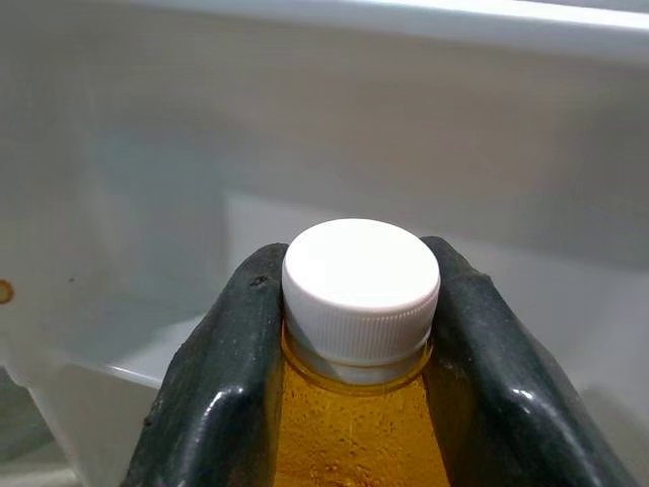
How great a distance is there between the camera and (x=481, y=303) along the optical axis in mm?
66

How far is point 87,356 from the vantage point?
218 mm

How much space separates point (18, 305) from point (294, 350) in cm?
21.5

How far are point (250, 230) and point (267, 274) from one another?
0.430ft

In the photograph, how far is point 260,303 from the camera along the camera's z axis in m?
0.07

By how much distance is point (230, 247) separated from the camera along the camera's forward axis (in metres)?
0.21

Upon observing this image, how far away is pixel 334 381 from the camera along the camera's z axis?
0.233 feet

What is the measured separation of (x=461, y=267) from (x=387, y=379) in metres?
0.03

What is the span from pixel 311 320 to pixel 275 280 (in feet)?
0.04

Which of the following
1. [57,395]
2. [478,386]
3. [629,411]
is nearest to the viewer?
[478,386]

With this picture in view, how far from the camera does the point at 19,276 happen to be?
0.22m

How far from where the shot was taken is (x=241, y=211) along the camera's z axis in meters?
0.20

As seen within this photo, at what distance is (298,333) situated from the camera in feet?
0.23

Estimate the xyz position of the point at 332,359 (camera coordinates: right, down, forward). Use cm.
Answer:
(0.1, 2.0, 6.9)

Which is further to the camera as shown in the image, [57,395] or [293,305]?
[57,395]

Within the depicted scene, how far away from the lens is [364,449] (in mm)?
77

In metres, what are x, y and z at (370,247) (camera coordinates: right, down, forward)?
(0.009, 0.001, 0.076)

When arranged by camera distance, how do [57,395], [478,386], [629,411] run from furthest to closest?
1. [57,395]
2. [629,411]
3. [478,386]

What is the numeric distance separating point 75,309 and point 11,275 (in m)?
0.04

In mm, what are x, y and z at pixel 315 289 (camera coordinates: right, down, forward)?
(-1, 8, 66)

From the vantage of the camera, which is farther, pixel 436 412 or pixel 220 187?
pixel 220 187
